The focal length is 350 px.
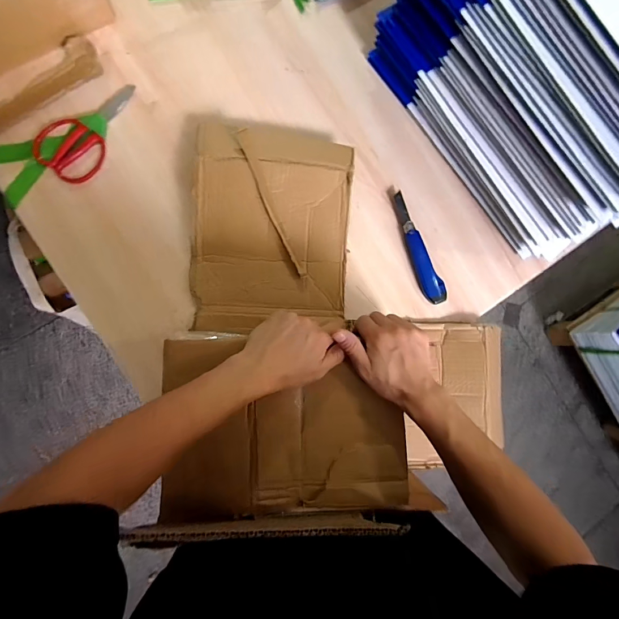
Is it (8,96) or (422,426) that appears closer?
(422,426)

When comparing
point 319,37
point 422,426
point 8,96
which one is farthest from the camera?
point 319,37

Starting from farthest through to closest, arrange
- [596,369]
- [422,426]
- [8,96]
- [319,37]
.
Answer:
[596,369]
[319,37]
[8,96]
[422,426]

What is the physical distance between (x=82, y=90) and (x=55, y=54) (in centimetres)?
6.7

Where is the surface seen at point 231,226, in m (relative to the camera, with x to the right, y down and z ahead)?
(-0.127, -0.136, 0.567)

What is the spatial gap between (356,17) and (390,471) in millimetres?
761

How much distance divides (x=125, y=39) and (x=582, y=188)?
748mm

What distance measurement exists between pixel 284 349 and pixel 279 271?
0.218 metres

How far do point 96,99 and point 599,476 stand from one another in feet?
6.928

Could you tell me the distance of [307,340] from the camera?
411 mm

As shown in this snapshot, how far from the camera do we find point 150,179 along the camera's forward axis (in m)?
0.562

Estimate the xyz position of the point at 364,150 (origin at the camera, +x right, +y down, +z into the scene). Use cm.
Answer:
(9.8, -28.5, 62.4)

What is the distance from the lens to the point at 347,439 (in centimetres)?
44.7

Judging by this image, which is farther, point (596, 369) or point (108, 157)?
point (596, 369)

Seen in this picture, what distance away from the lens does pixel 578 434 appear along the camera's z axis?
4.851ft

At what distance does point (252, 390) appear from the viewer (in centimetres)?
37.3

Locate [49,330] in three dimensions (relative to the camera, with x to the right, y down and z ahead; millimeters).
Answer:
(-934, 74, 1247)

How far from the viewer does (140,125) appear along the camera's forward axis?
0.562 meters

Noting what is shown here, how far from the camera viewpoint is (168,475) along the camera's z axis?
416 mm

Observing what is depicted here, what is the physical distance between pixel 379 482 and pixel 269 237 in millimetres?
397

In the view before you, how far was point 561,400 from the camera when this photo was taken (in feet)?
4.866

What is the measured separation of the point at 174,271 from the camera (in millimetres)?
559

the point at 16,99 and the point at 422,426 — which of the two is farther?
the point at 16,99
